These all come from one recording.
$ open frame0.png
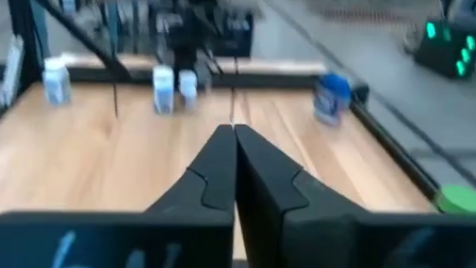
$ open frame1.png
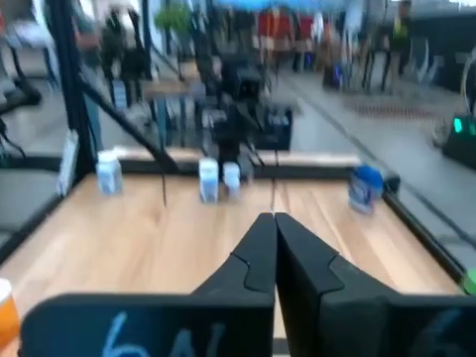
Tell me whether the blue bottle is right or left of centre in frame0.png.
right
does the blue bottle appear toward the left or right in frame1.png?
right
